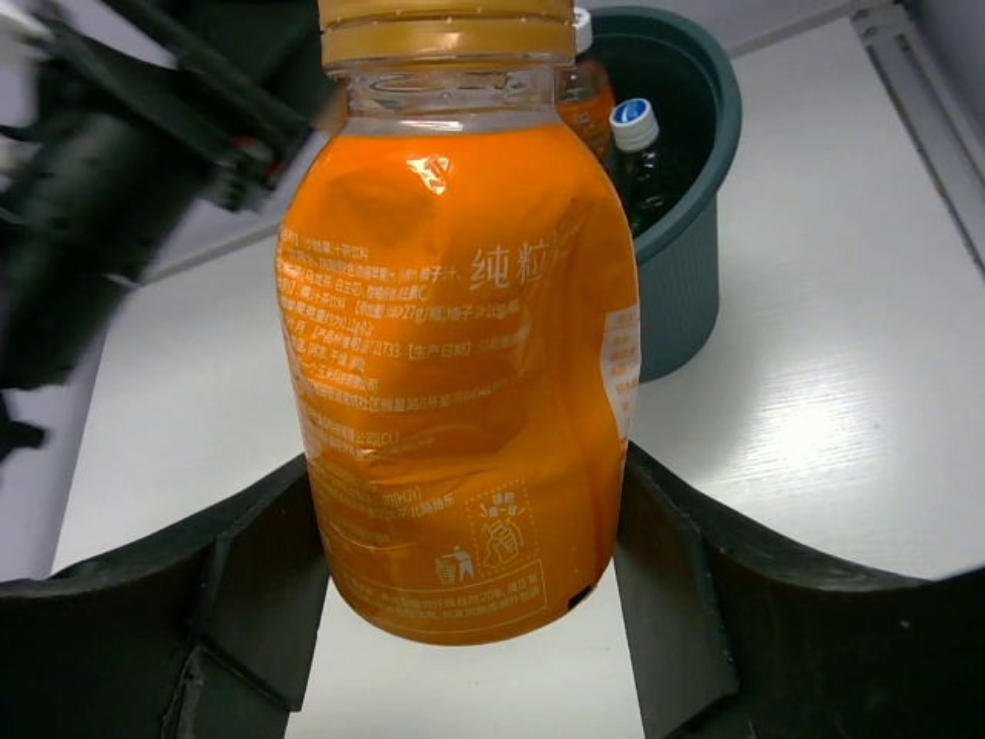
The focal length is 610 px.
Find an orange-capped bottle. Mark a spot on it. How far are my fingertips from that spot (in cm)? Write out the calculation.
Where the fingertips would meet: at (474, 452), depth ≈ 14.9 cm
Orange-capped bottle: at (464, 387), depth ≈ 9.1 cm
Ahead = object depth - fingertip depth = 9.1 - 14.9 = -5.8 cm
Right of the fingertips ≈ 0.0 cm
Down from the fingertips ≈ -1.7 cm
Total distance = sqrt(ahead^2 + right^2 + down^2) = sqrt((-5.8)^2 + 0.0^2 + (-1.7)^2) = 6.0 cm
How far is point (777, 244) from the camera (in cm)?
57.1
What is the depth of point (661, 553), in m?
0.098
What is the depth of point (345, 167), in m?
0.087
